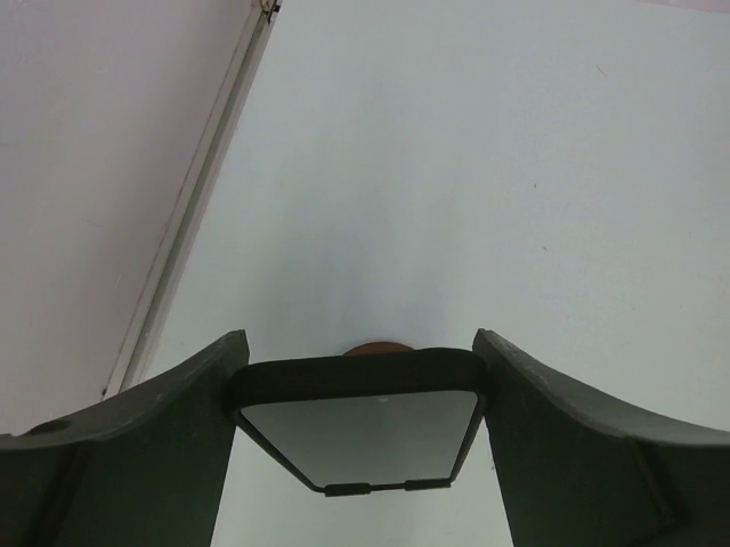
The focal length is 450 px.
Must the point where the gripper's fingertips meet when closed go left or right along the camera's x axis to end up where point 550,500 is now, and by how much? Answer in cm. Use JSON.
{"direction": "right", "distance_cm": 3.7}

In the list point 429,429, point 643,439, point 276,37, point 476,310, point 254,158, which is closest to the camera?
point 643,439

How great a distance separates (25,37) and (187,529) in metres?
0.26

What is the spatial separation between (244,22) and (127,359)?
12.68 inches

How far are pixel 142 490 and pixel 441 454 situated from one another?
4.77 inches

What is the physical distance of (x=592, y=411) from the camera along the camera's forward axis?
0.08 meters

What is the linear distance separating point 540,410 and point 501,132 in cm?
30.0

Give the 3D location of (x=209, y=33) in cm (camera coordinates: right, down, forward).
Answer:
(-13.5, -20.5, 37.2)

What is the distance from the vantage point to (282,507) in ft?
0.93

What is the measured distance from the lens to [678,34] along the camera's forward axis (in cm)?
36.3

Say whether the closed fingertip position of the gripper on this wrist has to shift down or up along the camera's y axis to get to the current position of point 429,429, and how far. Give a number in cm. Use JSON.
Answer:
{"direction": "down", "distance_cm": 3.1}

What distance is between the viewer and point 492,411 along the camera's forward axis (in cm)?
12.6

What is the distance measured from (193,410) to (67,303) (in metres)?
0.25

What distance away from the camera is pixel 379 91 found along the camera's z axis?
1.173 ft

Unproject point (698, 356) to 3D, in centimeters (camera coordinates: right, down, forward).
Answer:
(22.4, 5.4, 29.9)

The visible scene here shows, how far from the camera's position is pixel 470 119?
0.35 meters

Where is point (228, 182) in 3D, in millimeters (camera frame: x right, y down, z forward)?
(-108, -72, 342)

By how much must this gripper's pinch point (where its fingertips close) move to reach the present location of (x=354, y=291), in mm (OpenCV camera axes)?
(-9, -8, 168)

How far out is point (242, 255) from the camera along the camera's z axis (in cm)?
32.7

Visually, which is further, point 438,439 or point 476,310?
point 476,310

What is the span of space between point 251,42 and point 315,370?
0.40 m

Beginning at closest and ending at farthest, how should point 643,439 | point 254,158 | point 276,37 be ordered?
1. point 643,439
2. point 254,158
3. point 276,37

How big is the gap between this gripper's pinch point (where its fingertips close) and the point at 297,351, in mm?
169

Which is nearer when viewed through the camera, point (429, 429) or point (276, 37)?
point (429, 429)

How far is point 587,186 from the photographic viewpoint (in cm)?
33.2

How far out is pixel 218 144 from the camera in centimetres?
37.5

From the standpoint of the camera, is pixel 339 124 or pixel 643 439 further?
pixel 339 124
